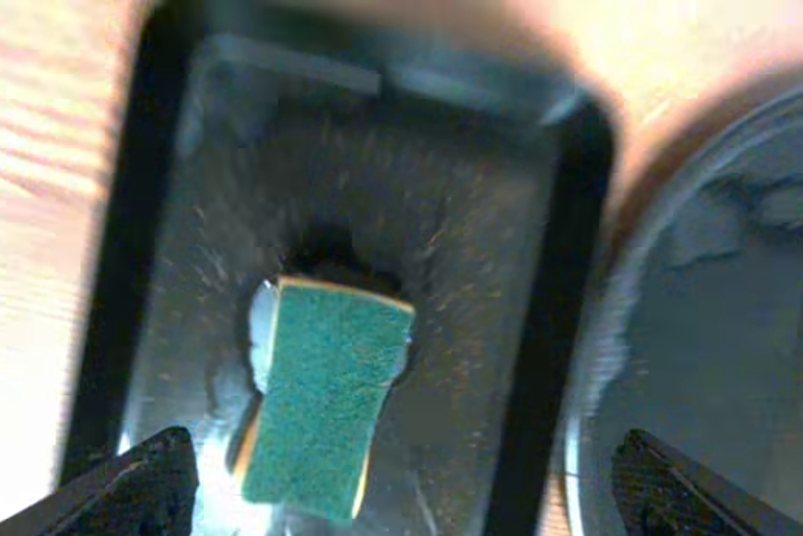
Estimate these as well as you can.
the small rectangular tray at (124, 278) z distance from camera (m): 0.195
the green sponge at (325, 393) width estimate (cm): 4.6
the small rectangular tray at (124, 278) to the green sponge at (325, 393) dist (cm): 9.1
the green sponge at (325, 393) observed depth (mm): 203
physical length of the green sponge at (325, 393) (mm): 91
